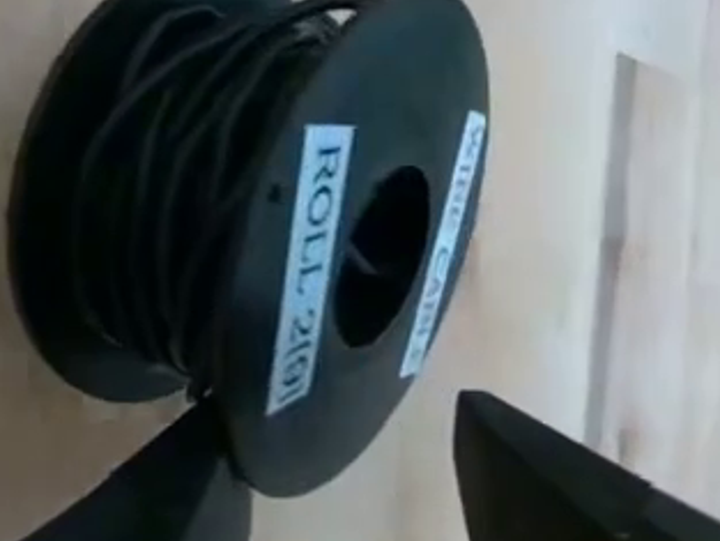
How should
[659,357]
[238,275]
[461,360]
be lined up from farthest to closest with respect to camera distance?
1. [659,357]
2. [461,360]
3. [238,275]

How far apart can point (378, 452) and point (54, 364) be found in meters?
0.07

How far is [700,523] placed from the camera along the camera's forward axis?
7.0 cm

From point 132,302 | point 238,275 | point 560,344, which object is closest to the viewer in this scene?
point 238,275

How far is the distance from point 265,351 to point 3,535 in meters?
0.06

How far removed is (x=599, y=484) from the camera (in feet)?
0.25

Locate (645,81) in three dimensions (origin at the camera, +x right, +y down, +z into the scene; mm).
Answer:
(78, -52, 214)

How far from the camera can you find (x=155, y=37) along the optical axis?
0.10 m

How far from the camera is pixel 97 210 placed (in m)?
0.10

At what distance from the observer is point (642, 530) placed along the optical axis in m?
0.07

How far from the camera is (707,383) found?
23.7cm

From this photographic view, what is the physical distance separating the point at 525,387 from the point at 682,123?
0.321 ft

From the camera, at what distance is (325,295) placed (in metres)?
0.09

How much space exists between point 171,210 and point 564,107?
0.13 meters

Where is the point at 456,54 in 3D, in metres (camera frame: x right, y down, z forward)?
(0.012, -0.028, 0.100)

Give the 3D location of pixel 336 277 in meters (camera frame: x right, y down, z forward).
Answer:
(-0.003, 0.001, 0.092)

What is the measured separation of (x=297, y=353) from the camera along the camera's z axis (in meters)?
0.09

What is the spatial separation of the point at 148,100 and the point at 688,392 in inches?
7.63

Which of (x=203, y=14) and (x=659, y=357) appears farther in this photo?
(x=659, y=357)

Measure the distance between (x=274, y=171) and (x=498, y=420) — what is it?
43 millimetres

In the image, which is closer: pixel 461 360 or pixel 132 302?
pixel 132 302

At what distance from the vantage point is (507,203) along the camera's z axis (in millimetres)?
180

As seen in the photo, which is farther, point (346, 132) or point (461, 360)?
point (461, 360)
